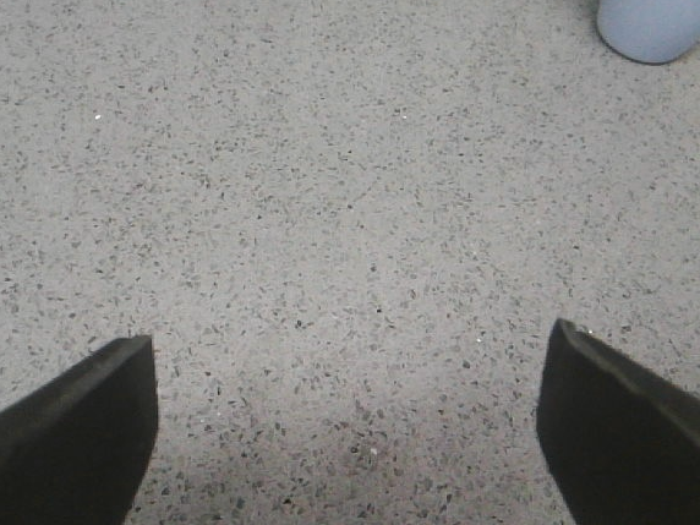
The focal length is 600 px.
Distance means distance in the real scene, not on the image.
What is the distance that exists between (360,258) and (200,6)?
7.07 inches

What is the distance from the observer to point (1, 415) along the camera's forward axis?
0.258 ft

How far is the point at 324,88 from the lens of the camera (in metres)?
0.31

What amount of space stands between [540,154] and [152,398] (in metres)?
0.25

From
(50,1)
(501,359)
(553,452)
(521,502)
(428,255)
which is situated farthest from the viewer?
(50,1)

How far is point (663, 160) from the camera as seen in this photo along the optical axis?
0.31 metres

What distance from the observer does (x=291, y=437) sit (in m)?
0.22

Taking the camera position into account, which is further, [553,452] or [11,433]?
[553,452]

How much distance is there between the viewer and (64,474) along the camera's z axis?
0.08 meters

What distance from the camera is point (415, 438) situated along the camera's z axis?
0.23 meters

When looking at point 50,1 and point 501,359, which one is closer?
point 501,359

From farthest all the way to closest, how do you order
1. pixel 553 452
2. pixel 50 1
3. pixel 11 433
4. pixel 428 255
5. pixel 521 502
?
pixel 50 1, pixel 428 255, pixel 521 502, pixel 553 452, pixel 11 433

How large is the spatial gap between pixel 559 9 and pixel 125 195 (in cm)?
27.9

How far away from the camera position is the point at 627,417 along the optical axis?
87mm

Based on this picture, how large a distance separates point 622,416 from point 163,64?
284 millimetres

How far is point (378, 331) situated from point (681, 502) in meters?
0.17

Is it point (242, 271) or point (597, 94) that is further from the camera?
point (597, 94)

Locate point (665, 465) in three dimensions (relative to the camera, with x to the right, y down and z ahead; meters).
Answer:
(0.041, 0.026, 0.080)

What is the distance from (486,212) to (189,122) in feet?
0.49

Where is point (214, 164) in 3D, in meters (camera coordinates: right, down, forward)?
(-0.063, -0.046, 0.278)

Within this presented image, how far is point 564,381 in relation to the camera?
0.10 metres

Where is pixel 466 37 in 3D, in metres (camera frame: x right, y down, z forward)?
(0.067, -0.130, 0.342)

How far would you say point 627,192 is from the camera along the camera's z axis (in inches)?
11.69
